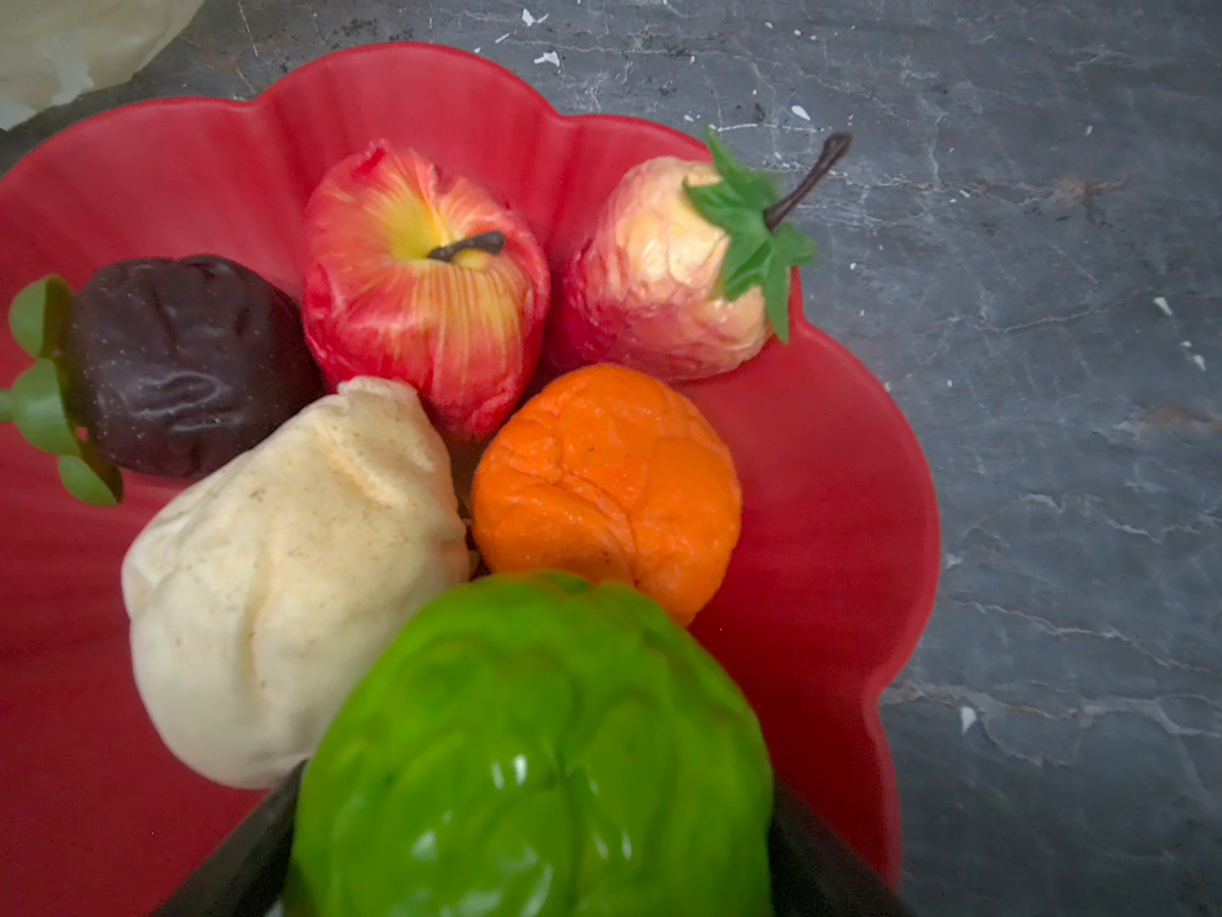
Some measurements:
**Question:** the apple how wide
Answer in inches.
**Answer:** 2.2 in

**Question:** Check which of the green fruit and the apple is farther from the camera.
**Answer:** The apple

